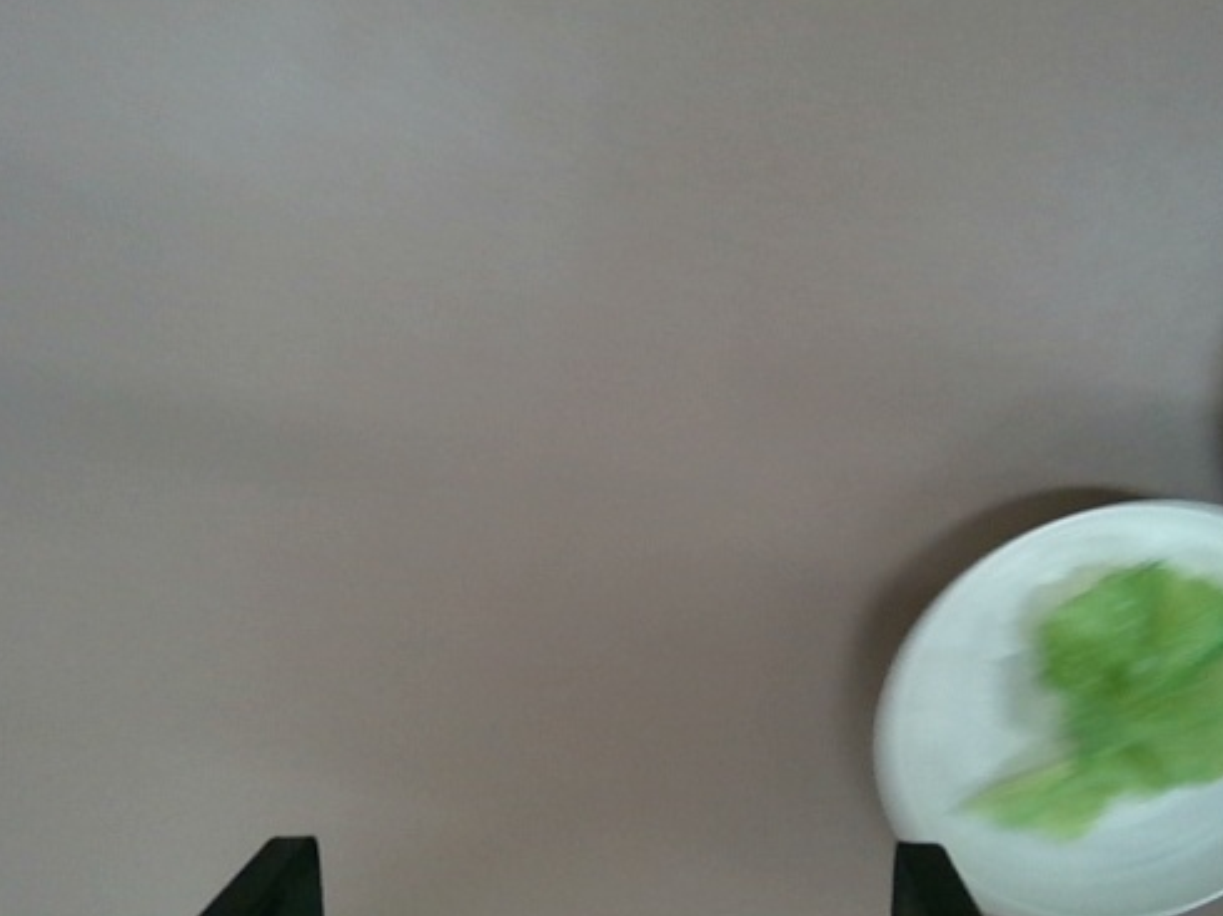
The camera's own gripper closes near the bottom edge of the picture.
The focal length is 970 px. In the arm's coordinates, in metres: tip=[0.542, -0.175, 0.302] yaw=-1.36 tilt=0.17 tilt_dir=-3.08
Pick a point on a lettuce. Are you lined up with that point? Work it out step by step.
Lettuce: pixel (1141, 700)
Going straight down, the gripper lands at: (660, 494)
Offset right in the image ≈ 0.231 m
Offset up in the image ≈ -0.102 m
Image right, in the arm's axes = (cos(yaw), sin(yaw)) = (cos(-1.36), sin(-1.36)) = (0.209, -0.978)
Image up, in the arm's axes = (-sin(yaw), cos(yaw)) = (0.978, 0.209)
Move = offset right * image right + offset up * image up = 0.231 * (0.209, -0.978) + (-0.102) * (0.978, 0.209) = (-0.051, -0.247) m
New position = tip + move = (0.542, -0.175) + (-0.051, -0.247) = (0.491, -0.422) m
Distance to move = sqrt((-0.051)^2 + (-0.247)^2) = 0.252 m
Lined up (within 0.02 m)? 0.252 >= 0.02, so no
